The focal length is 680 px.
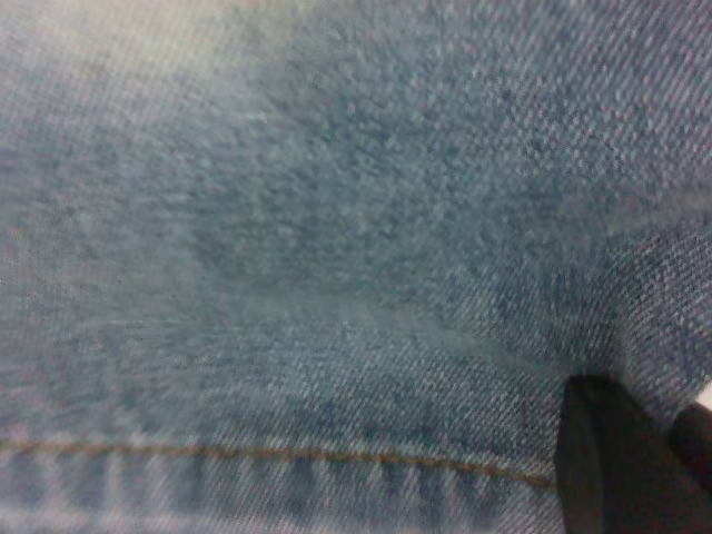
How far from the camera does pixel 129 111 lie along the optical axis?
0.339 feet

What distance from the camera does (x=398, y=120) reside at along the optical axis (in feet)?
0.330

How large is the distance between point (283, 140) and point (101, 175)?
2.9 cm

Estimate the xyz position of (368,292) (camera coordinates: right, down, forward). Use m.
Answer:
(0.001, 0.003, 0.113)

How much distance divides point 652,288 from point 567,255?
14 millimetres

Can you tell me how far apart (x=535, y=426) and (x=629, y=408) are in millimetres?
18

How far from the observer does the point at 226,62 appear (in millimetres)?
100

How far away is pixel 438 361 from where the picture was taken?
116 millimetres

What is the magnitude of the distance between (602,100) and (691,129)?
13mm

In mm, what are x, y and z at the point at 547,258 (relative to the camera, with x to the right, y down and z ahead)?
(29, -3, 107)

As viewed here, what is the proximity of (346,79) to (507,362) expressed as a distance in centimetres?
5.3

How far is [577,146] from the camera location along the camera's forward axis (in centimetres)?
9.9

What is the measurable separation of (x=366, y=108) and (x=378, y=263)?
0.025 meters

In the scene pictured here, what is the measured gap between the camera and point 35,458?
0.410 feet

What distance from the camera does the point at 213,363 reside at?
0.398ft

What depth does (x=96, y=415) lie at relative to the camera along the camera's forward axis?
0.125 m

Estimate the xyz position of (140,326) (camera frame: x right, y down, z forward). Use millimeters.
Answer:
(-38, 9, 118)

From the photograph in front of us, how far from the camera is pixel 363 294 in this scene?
11.3 centimetres
